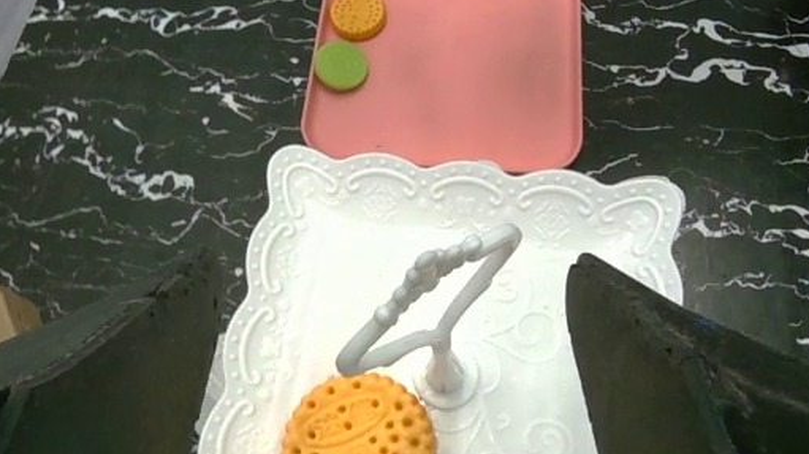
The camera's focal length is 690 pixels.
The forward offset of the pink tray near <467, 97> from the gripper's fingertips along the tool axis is 0.330 m.
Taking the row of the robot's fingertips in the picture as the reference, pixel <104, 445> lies below it.
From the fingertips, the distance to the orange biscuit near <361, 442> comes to 0.086 m.
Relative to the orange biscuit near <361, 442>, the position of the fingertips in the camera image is higher.
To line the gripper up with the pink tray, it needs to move 0.055 m right.
